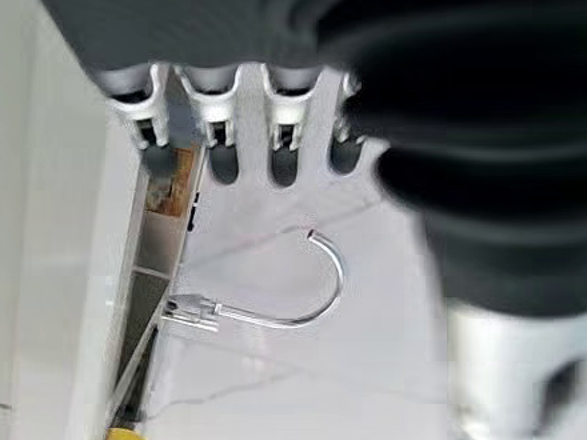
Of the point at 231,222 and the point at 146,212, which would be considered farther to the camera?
the point at 231,222

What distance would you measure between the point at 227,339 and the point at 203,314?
0.245 feet

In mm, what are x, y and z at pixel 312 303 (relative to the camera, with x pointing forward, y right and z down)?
(826, 40, 169)

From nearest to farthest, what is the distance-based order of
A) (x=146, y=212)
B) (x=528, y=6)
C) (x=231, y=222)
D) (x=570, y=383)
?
(x=528, y=6)
(x=570, y=383)
(x=146, y=212)
(x=231, y=222)

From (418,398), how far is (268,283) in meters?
0.42

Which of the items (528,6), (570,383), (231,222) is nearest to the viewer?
(528,6)

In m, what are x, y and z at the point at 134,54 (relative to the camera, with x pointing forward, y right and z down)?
(0.072, -0.026, -0.027)

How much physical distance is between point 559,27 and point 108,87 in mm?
87

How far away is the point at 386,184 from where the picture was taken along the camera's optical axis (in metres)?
0.07

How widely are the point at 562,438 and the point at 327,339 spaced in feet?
1.96

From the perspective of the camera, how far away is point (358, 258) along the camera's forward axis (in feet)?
2.65

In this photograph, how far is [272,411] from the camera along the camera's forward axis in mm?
875

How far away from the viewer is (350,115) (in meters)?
0.07

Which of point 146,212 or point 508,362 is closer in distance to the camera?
point 508,362

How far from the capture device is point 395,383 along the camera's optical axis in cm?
86.6

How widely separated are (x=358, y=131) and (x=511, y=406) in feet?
0.17

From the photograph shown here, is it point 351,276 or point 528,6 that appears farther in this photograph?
point 351,276

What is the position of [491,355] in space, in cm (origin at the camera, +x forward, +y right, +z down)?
(6.5, 3.2, 2.2)

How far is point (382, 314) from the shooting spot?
0.83m

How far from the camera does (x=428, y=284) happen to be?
0.82 meters

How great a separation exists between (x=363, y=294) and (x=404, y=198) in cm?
78.4

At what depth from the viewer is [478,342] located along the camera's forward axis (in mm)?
67

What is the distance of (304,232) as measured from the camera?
0.79 metres
